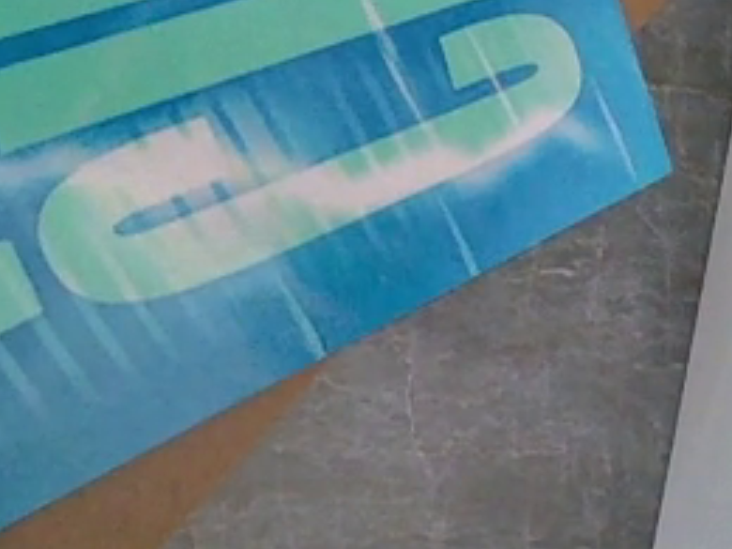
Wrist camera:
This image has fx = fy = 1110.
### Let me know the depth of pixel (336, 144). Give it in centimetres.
18.2 cm

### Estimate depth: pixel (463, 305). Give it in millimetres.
196 mm

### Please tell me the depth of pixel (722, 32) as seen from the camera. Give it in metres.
0.237 m

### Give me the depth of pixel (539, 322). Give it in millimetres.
205 mm

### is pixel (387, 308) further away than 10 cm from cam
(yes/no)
Yes

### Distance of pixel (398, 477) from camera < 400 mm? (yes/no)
Yes

